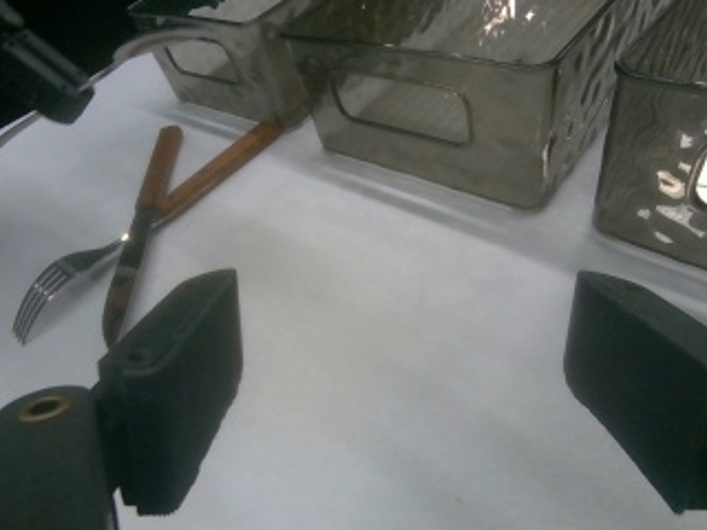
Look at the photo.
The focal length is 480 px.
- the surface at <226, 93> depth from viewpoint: 35.4 centimetres
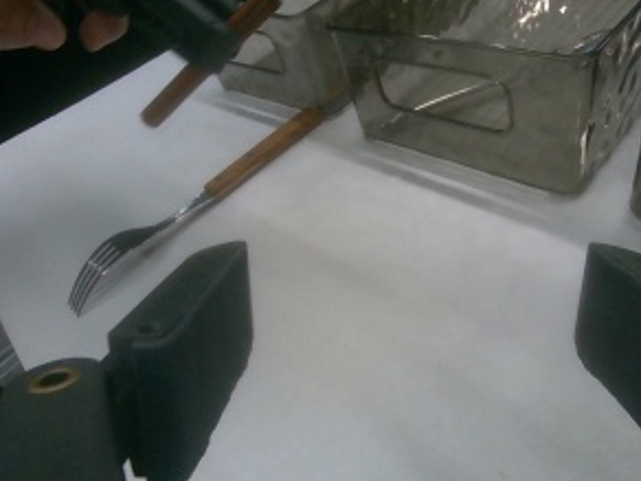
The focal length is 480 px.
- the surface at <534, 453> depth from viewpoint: 15.7 centimetres
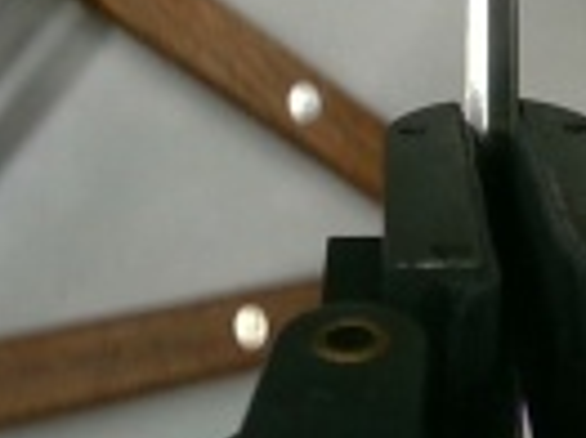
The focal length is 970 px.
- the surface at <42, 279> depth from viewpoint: 19.0 centimetres
